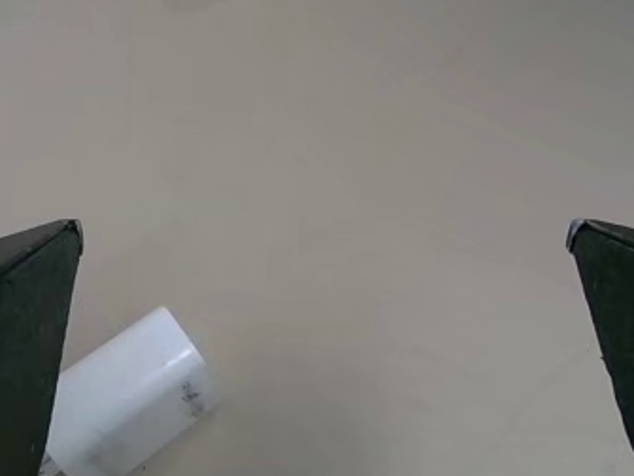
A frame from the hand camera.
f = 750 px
**How far is the spot at column 342, row 12 from where the picture was taken?**
30.6 cm

**camera to the spot at column 199, row 72 distance pls**
29.5 cm

**Let me check the distance from the spot at column 199, row 72 to the spot at column 248, row 25.**
3.2 cm

**Which has the larger distance to the camera, the spot at column 248, row 25 or the spot at column 234, row 390?**
the spot at column 248, row 25

**Estimate how far from the lens the spot at column 97, row 412 is.**
18.9 cm

**depth check: the spot at column 282, row 386 vs the spot at column 389, row 50, which is farther**
the spot at column 389, row 50

